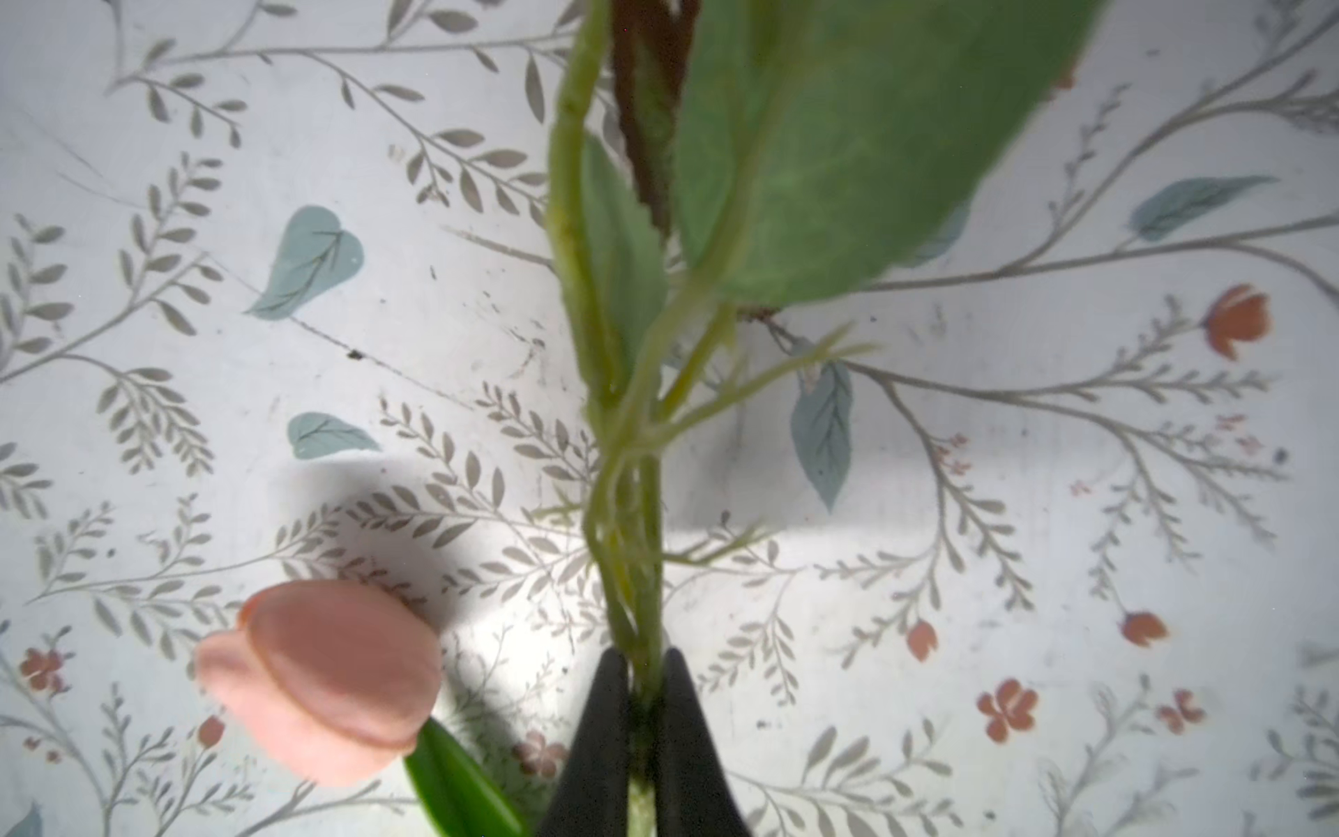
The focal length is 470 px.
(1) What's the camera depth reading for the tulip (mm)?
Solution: about 97 mm
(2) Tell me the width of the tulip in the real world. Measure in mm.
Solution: about 46 mm
